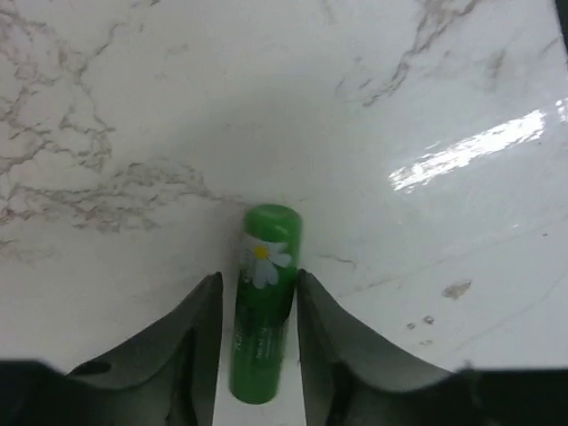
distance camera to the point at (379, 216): 14 cm
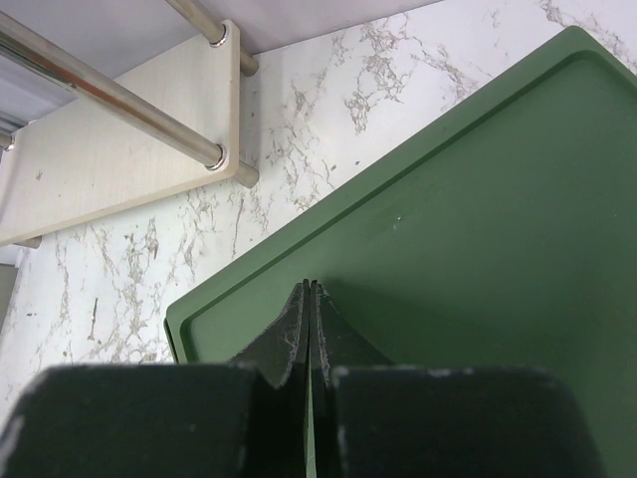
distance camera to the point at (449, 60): 38 cm
